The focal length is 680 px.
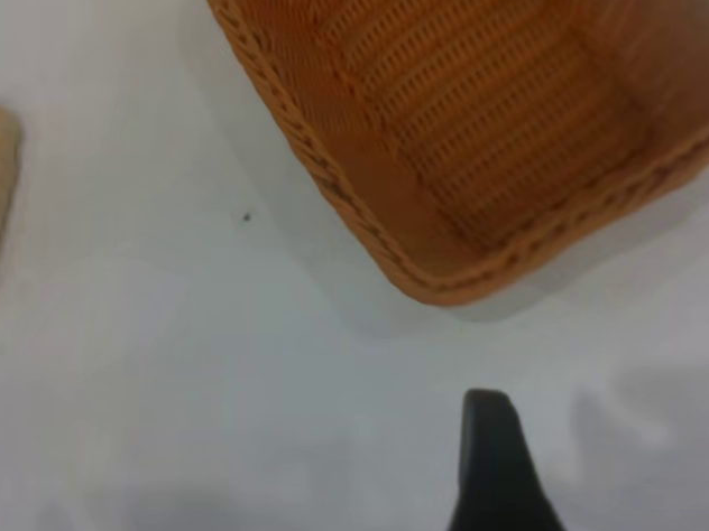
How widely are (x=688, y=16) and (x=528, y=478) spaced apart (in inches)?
12.05

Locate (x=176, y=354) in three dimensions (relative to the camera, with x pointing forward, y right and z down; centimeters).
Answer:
(44.5, -11.6, 5.8)

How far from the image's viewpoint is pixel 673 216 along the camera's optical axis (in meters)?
0.38

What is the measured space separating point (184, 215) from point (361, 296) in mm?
139

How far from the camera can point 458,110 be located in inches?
16.38

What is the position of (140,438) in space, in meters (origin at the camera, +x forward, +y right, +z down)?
(0.440, -0.138, 0.112)

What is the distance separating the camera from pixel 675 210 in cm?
37.5

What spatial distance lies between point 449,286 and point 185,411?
0.709 feet

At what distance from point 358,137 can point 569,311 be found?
15.6 centimetres

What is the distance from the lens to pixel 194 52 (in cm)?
48.9

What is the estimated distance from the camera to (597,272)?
380mm

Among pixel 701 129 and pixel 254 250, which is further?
pixel 254 250

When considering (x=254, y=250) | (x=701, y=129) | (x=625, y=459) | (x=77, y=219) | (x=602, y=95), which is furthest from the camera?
(x=77, y=219)

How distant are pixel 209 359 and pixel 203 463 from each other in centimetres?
6.4

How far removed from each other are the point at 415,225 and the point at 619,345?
0.415 ft

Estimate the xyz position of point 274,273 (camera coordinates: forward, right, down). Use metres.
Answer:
(0.436, -0.051, 0.005)

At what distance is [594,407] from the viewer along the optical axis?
0.37 m

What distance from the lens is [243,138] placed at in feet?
1.52

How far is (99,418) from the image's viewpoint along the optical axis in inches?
17.81

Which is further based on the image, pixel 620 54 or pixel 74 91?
pixel 74 91

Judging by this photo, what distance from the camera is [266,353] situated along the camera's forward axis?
0.43 metres

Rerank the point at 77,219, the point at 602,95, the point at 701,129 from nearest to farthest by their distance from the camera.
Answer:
the point at 701,129 < the point at 602,95 < the point at 77,219

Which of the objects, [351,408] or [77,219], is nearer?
[351,408]
